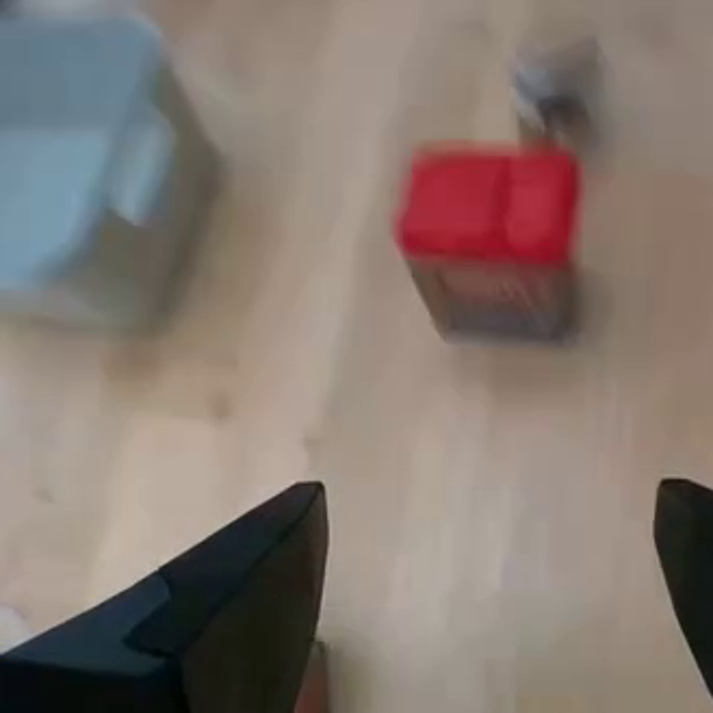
Any idea how wide the red-lidded spice box @ x=486, y=219 is (millimeters)? -> 61 mm
Estimate the distance from the camera to the red-lidded spice box @ x=486, y=219. (in millimeters) -> 250 mm
